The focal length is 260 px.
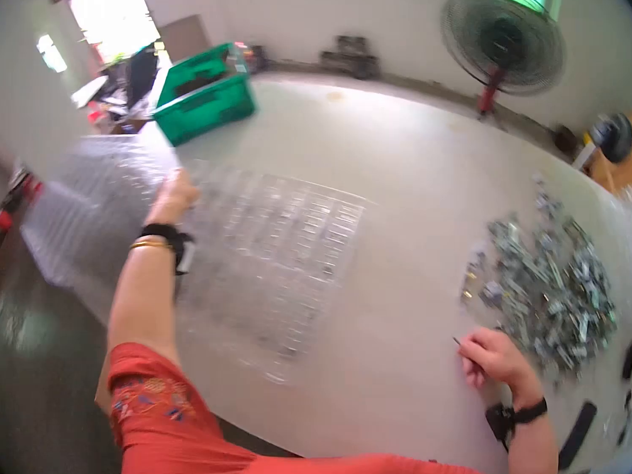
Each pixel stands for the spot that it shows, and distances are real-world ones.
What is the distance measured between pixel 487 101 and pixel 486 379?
3.278ft

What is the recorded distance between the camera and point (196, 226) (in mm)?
503

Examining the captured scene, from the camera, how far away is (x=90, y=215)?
0.366m

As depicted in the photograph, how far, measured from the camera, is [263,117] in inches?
26.81

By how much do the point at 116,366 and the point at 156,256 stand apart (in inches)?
6.19

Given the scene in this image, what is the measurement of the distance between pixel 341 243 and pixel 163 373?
0.340 m

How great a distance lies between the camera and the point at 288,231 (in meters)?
0.469

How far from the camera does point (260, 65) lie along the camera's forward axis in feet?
7.364

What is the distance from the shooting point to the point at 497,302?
1.244 feet

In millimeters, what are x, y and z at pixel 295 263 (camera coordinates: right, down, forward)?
(-35, 45, 442)

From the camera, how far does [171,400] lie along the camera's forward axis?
194 millimetres

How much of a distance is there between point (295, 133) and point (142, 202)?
430 mm

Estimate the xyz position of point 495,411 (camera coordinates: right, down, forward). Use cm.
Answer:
(30.2, 28.7, 28.2)

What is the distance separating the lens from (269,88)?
716mm

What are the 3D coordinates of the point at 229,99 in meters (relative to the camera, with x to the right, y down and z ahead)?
(-0.231, -0.373, 0.612)

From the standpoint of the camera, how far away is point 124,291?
0.834 feet
